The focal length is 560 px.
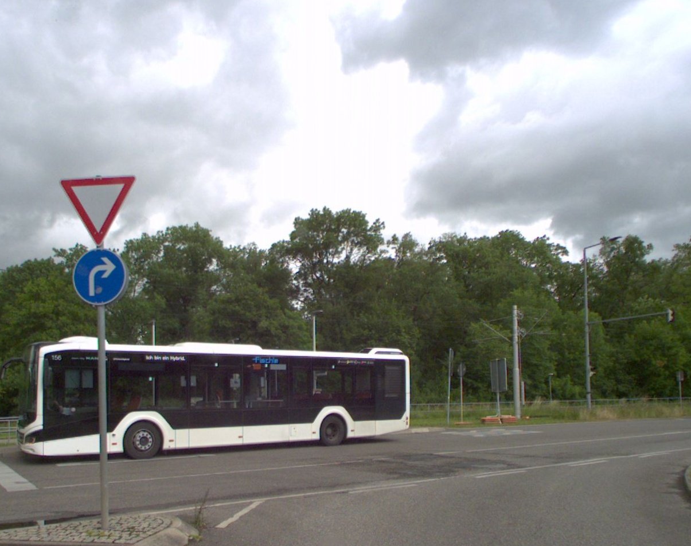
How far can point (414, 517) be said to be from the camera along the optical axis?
686cm

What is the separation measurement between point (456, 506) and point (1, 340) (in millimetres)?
57782

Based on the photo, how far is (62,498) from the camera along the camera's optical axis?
754cm

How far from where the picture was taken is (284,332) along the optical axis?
146ft

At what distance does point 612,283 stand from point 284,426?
267 ft

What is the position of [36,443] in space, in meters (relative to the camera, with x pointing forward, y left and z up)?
(11.49, 7.03, -3.75)

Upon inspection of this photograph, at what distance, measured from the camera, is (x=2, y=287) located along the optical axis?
60.7 m

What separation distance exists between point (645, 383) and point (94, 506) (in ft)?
261

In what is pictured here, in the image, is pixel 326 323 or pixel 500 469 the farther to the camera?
pixel 326 323

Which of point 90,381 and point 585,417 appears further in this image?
point 585,417

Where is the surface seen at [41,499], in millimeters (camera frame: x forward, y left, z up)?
(7441, 4578, -3300)

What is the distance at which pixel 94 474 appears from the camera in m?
10.3

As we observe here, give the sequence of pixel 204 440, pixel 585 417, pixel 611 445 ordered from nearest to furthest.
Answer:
pixel 204 440, pixel 611 445, pixel 585 417

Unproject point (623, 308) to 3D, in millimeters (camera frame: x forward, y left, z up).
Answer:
(86383, -39374, -5628)

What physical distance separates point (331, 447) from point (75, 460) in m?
7.16

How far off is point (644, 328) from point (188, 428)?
229 ft

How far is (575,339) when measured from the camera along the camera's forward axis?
6608 centimetres

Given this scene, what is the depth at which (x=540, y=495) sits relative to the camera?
832cm

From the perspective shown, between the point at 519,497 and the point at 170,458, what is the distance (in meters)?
8.61

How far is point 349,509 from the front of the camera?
707 cm

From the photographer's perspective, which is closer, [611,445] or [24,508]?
[24,508]

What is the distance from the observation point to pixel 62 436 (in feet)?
39.0

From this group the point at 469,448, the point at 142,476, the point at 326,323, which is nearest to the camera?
the point at 142,476
